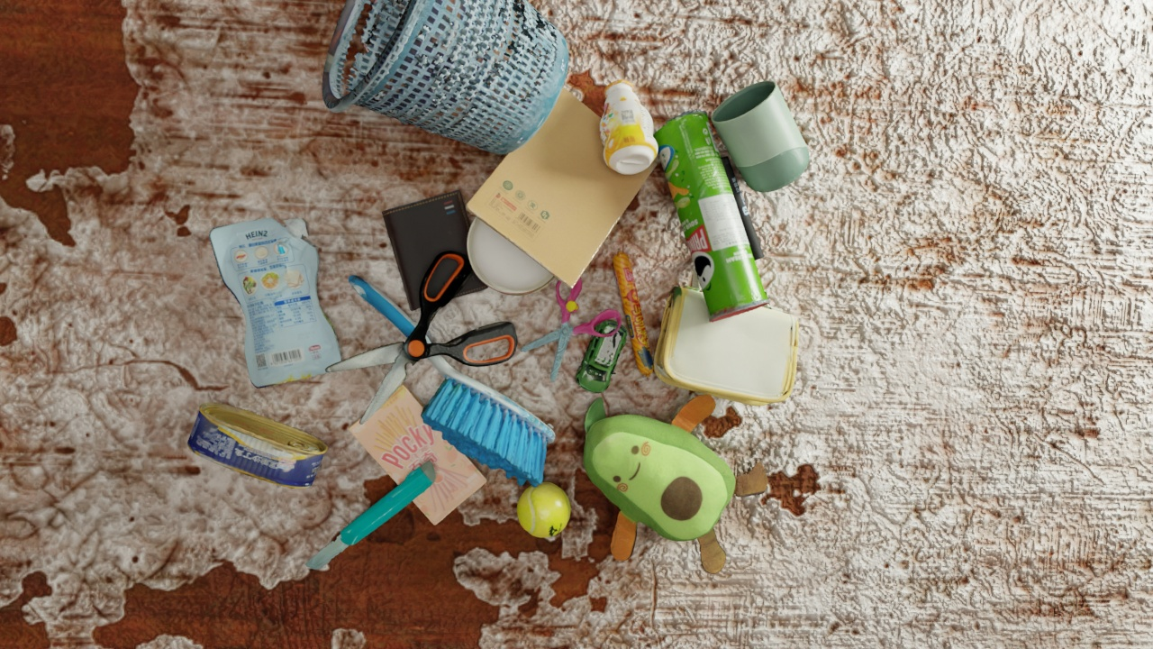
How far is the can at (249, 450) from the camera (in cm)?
94.4
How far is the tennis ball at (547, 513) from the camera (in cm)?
99.1
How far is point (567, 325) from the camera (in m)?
0.977
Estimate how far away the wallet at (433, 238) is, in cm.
97.5
